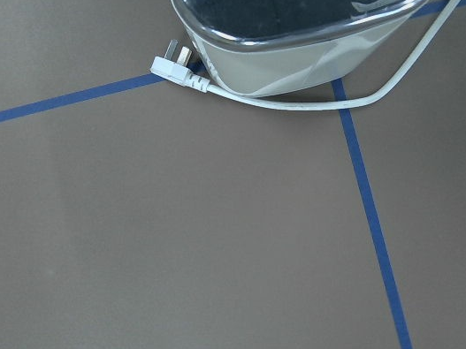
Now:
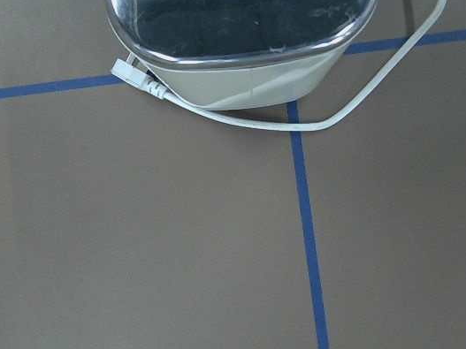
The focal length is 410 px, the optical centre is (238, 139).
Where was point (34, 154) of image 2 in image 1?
[81, 164]
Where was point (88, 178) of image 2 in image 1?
[139, 182]
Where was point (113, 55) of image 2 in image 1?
[148, 54]
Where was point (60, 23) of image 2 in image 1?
[89, 28]
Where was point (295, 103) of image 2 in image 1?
[340, 81]
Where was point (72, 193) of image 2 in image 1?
[125, 199]
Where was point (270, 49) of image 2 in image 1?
[351, 17]
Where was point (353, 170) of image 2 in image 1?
[407, 141]
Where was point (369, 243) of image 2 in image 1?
[433, 213]
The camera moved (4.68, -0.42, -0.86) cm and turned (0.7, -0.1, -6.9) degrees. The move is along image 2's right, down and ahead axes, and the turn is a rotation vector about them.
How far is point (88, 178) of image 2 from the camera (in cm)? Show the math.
Same point in image 1: (139, 182)
Lens distortion: small
Without the rotation = (139, 182) rotated by (-0.7, 0.1, 6.9) degrees = (135, 175)
Shift in x = 135 - 88 = 47 px
Pixels from centre = 135 - 238 = -103 px
Depth = (focal length · move right - pixels from centre · move ahead) / shift = (410 · 4.68 - (-103) · (-0.86)) / 47 = (1918.8 - 88.58) / 47 = 1830.22 / 47 = 38.9 cm
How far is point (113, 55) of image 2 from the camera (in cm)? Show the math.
Same point in image 1: (148, 54)
Lens distortion: small
Without the rotation = (148, 54) rotated by (-0.7, 0.1, 6.9) degrees = (160, 49)
Shift in x = 160 - 113 = 47 px
Pixels from centre = 160 - 238 = -78 px
Depth = (focal length · move right - pixels from centre · move ahead) / shift = (410 · 4.68 - (-78) · (-0.86)) / 47 = (1918.8 - 67.08) / 47 = 1851.72 / 47 = 39.4 cm
